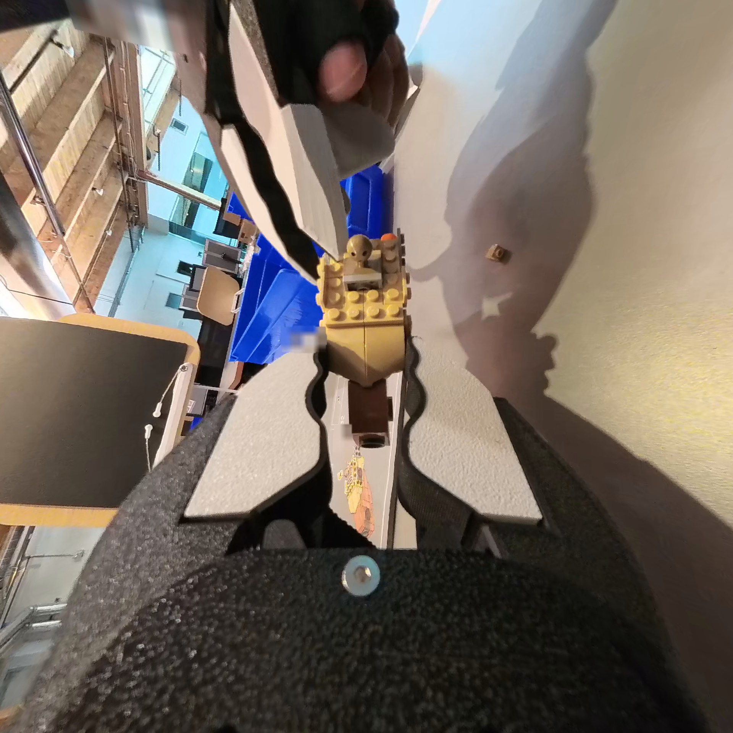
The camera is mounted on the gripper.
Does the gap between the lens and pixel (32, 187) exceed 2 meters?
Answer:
yes
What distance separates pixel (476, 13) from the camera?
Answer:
around 28.1 centimeters
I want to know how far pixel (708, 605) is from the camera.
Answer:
around 9.3 centimeters
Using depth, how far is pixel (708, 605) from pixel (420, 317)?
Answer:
around 20.2 centimeters
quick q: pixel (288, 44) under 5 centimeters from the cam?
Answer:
no
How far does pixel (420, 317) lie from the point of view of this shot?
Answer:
around 25.0 centimeters
